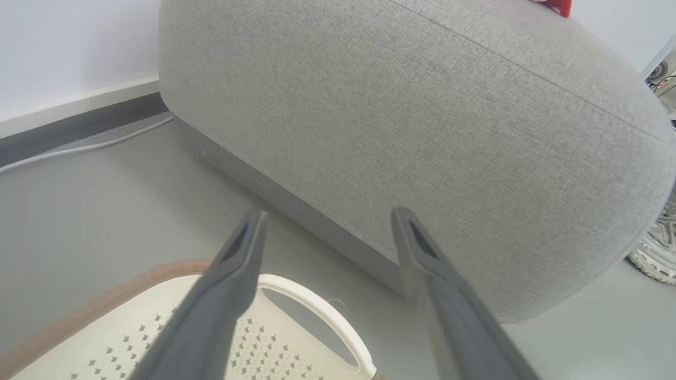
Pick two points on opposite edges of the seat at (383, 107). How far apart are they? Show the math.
Physical size ≈ 52.2 cm
Endpoints: (160, 4), (645, 229)
Size in the image = √((645 − 160)² + (229 − 4)²) = 535 px
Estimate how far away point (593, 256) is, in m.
0.253
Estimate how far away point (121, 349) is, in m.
0.227
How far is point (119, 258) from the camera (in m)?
0.370
